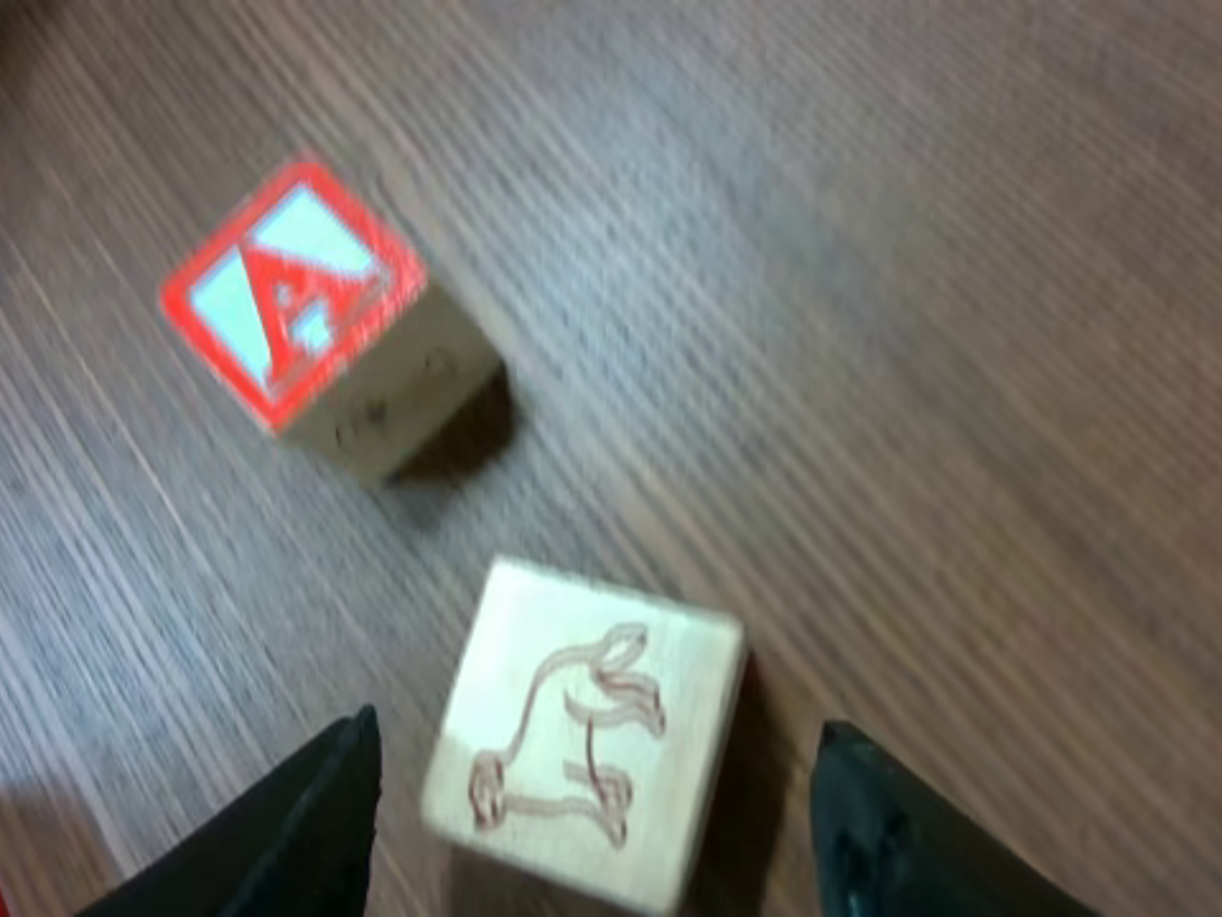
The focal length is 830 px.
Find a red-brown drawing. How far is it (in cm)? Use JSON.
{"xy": [607, 658], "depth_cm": 8.9}
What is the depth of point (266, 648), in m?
0.129
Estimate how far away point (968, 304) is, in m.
0.121
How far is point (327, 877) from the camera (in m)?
0.079
